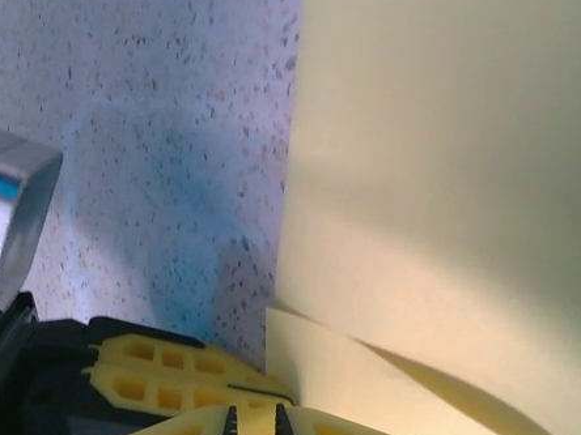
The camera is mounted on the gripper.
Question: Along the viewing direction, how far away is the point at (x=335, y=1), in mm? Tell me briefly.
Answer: Seen from the camera, the point at (x=335, y=1) lies at a depth of 134 mm.

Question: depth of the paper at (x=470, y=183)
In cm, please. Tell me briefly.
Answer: The estimated depth of the paper at (x=470, y=183) from the camera is 11.7 cm.

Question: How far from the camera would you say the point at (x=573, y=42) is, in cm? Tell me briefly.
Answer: The point at (x=573, y=42) is at a depth of 10.0 cm.

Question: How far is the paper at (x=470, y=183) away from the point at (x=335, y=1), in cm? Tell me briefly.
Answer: The real-world distance between the paper at (x=470, y=183) and the point at (x=335, y=1) is approximately 5.8 cm.

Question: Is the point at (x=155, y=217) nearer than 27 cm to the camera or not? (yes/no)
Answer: yes

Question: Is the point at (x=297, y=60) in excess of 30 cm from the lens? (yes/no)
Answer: no

